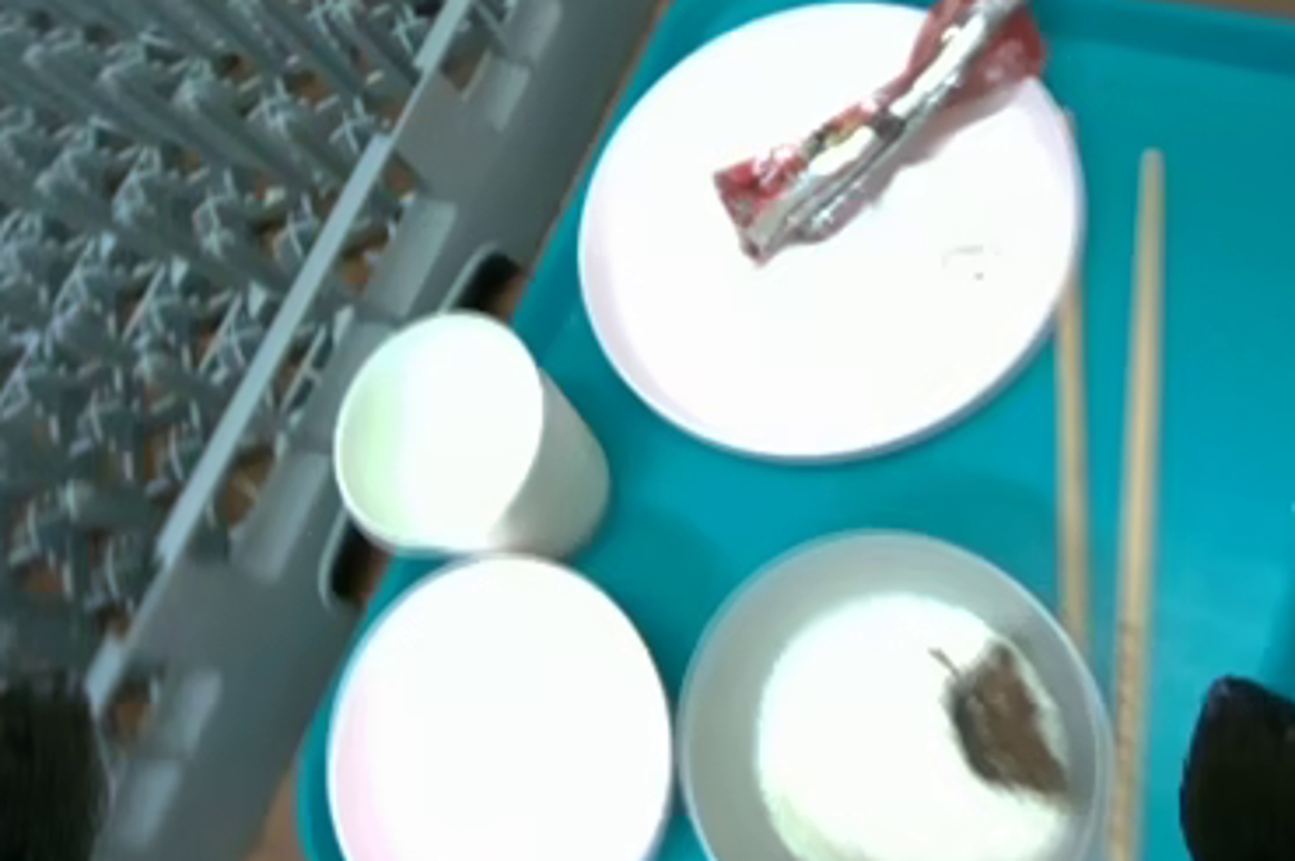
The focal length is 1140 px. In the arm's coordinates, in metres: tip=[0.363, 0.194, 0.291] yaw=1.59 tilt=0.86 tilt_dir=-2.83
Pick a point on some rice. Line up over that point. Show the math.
Rice: pixel (922, 838)
Spot straight below the gripper: (935, 771)
Offset right in the picture ≈ -0.005 m
Offset up in the picture ≈ -0.019 m
Picture right, in the arm's axes = (cos(yaw), sin(yaw)) = (cos(1.59), sin(1.59)) = (-0.019, 1.000)
Picture up, in the arm's axes = (-sin(yaw), cos(yaw)) = (-1.000, -0.019)
Move = offset right * picture right + offset up * picture up = -0.005 * (-0.019, 1.000) + (-0.019) * (-1.000, -0.019) = (0.019, -0.005) m
New position = tip + move = (0.363, 0.194) + (0.019, -0.005) = (0.382, 0.189) m
Distance to move = sqrt(0.019^2 + (-0.005)^2) = 0.01965 m
Lined up already (within 0.02 m)? 0.01965 < 0.02, so yes
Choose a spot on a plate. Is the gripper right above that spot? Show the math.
Plate: pixel (813, 355)
Spot straight below the gripper: (935, 771)
Offset right in the picture ≈ -0.030 m
Offset up in the picture ≈ 0.141 m
Picture right, in the arm's axes = (cos(yaw), sin(yaw)) = (cos(1.59), sin(1.59)) = (-0.019, 1.000)
Picture up, in the arm's axes = (-sin(yaw), cos(yaw)) = (-1.000, -0.019)
Move = offset right * picture right + offset up * picture up = -0.030 * (-0.019, 1.000) + 0.141 * (-1.000, -0.019) = (-0.140, -0.033) m
New position = tip + move = (0.363, 0.194) + (-0.140, -0.033) = (0.223, 0.161) m
Distance to move = sqrt((-0.140)^2 + (-0.033)^2) = 0.144 m
Lined up (within 0.02 m)? 0.144 >= 0.02, so no
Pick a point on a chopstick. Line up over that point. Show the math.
Chopstick: pixel (1142, 418)
Spot straight below the gripper: (935, 771)
Offset right in the picture ≈ 0.075 m
Offset up in the picture ≈ 0.108 m
Picture right, in the arm's axes = (cos(yaw), sin(yaw)) = (cos(1.59), sin(1.59)) = (-0.019, 1.000)
Picture up, in the arm's axes = (-sin(yaw), cos(yaw)) = (-1.000, -0.019)
Move = offset right * picture right + offset up * picture up = 0.075 * (-0.019, 1.000) + 0.108 * (-1.000, -0.019) = (-0.109, 0.073) m
New position = tip + move = (0.363, 0.194) + (-0.109, 0.073) = (0.254, 0.267) m
Distance to move = sqrt((-0.109)^2 + 0.073^2) = 0.131 m
Lined up already (within 0.02 m)? 0.131 >= 0.02, so no
